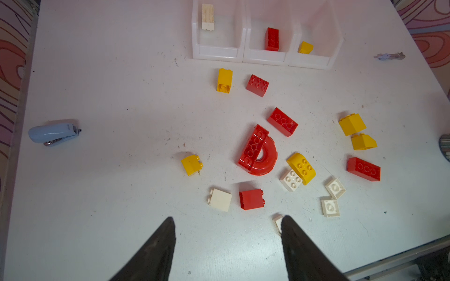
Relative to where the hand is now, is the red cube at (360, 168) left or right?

right

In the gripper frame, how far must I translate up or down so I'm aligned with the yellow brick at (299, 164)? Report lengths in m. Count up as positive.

-0.113

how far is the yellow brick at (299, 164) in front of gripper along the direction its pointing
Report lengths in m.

0.217

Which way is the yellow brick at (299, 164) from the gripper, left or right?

right

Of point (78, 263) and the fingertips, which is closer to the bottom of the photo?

point (78, 263)

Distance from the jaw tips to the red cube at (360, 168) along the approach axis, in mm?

225

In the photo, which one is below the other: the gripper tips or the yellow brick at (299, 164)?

the gripper tips

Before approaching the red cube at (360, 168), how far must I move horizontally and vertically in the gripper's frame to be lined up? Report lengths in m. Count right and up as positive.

[0.303, -0.129]

